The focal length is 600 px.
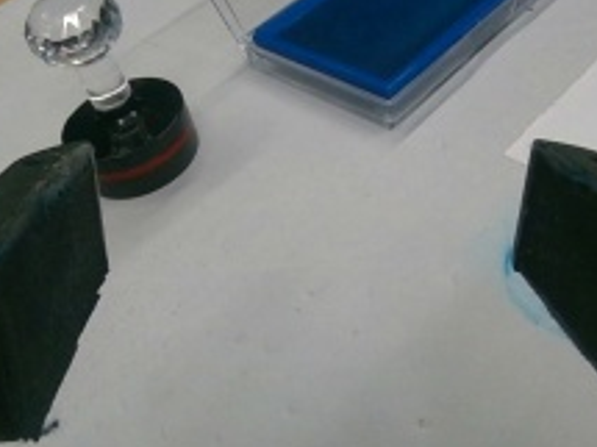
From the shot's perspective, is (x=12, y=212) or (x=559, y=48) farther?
(x=559, y=48)

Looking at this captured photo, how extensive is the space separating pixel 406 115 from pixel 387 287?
0.267 feet

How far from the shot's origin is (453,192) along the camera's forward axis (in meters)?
0.21

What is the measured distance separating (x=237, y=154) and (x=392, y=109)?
0.07 metres

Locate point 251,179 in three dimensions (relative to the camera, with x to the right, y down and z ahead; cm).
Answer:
(-1.9, -1.8, 23.8)

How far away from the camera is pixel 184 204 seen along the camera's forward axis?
0.24m

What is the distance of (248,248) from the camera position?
21.5 centimetres

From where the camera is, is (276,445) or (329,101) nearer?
(276,445)

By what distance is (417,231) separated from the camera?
0.674 ft

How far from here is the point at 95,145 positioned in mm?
236

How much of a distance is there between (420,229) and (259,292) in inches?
2.30

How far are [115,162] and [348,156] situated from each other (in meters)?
0.09

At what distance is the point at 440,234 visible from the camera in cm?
20.3

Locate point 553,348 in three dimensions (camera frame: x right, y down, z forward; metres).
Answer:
(0.071, 0.035, 0.170)

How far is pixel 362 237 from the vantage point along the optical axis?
20.9 centimetres

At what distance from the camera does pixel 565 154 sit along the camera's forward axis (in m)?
0.10

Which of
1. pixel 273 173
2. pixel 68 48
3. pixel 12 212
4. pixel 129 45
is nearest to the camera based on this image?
pixel 12 212

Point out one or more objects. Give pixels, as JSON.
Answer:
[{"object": "clear crystal knob", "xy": [76, 26]}]
